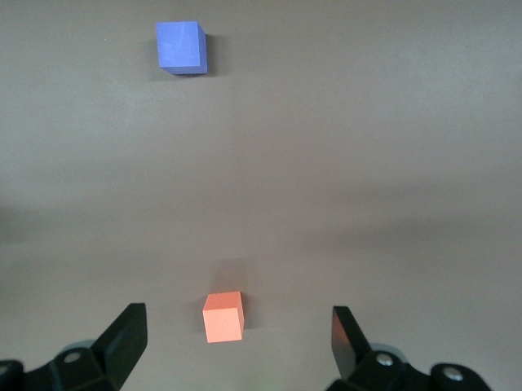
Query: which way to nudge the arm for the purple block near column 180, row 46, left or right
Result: left
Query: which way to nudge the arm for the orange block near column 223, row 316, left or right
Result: left
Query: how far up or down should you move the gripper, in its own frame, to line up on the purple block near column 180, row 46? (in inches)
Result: 9.4 inches up
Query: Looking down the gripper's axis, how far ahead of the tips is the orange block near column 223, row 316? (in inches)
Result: 14.0 inches
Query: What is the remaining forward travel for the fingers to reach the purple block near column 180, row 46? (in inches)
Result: 12.4 inches
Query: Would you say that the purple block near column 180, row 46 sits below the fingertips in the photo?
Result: no
